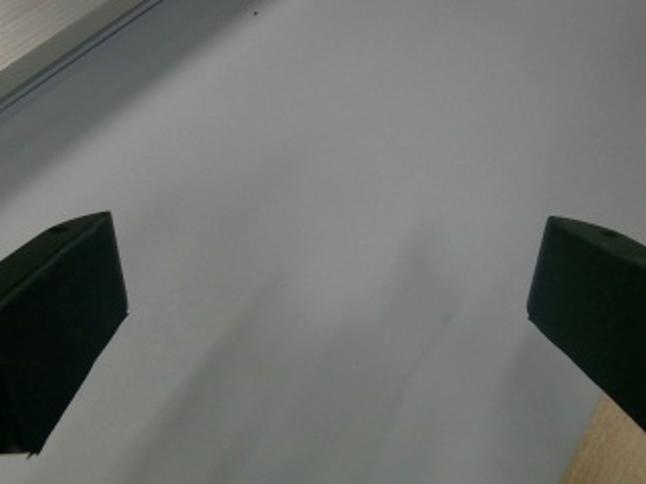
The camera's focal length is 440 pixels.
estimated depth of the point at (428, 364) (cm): 13
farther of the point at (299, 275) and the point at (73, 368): point at (299, 275)
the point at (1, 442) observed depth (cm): 6
